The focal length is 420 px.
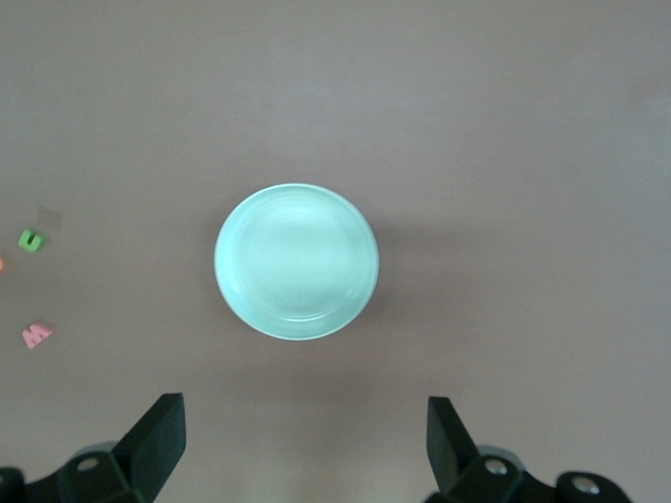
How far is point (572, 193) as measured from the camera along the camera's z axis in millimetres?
510

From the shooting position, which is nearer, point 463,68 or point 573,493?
point 573,493

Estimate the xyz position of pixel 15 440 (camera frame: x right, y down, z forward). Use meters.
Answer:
(-0.461, 0.273, 0.591)

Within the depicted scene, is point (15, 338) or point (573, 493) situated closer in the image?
point (573, 493)

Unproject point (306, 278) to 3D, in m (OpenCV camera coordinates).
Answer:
(-0.037, 0.034, 0.530)

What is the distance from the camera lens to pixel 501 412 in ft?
1.89

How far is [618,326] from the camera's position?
54.6cm

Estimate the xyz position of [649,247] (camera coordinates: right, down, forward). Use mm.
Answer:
(402, -5, 523)

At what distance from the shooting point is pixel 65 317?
552 mm

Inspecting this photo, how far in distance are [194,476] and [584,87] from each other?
2.415 feet

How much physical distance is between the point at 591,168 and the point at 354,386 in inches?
16.26

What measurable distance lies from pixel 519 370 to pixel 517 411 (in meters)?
0.06

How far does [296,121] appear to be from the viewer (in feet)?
1.62

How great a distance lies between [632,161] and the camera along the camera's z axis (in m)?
0.50

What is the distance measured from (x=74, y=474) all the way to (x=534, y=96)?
0.54 m

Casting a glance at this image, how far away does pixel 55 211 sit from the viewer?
52.2 cm

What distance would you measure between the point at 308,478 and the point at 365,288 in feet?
1.01

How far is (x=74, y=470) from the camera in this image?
0.337 ft

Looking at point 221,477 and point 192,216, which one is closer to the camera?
point 192,216

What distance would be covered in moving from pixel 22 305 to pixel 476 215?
0.61 meters

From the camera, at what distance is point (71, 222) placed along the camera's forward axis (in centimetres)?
52.4

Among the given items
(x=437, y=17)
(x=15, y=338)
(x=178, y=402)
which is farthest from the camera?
(x=15, y=338)

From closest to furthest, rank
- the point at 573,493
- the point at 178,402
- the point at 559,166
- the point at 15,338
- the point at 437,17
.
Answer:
the point at 573,493
the point at 178,402
the point at 437,17
the point at 559,166
the point at 15,338
